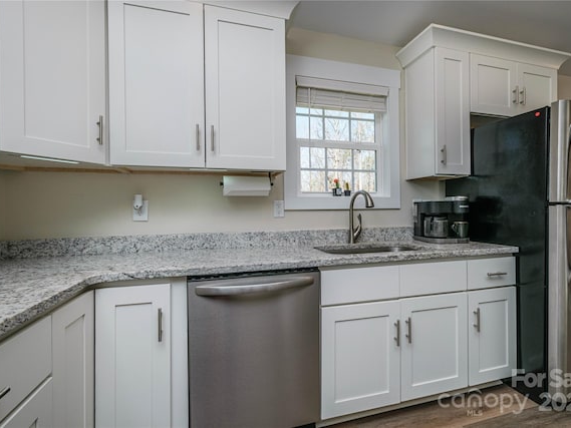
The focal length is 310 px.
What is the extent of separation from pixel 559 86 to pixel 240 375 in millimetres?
3595

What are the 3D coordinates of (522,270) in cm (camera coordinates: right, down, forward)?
(140, 33, 179)

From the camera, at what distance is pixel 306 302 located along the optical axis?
1426 mm

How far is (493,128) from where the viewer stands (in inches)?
77.5

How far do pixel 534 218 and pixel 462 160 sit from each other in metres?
0.58

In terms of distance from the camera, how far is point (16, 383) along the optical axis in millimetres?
799

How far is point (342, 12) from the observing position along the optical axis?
196 centimetres

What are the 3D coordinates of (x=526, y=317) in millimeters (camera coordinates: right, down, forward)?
(1414, 606, 1776)

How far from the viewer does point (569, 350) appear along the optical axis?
5.34 feet

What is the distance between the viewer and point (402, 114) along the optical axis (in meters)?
2.32

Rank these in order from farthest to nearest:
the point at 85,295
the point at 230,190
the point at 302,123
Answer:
the point at 302,123, the point at 230,190, the point at 85,295

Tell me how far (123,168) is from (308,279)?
113 cm

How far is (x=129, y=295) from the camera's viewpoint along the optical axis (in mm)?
1268

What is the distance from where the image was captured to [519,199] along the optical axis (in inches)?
70.2

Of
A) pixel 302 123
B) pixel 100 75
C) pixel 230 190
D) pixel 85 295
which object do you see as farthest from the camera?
pixel 302 123

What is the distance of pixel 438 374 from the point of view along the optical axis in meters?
1.68

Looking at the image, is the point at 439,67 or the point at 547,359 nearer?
the point at 547,359

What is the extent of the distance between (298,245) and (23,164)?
4.97 ft

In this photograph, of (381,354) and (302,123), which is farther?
(302,123)

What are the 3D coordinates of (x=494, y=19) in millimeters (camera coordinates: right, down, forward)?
(1410, -1313, 2050)

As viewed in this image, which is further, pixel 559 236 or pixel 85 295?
pixel 559 236

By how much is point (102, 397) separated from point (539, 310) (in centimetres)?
220

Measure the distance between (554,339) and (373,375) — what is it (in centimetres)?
101
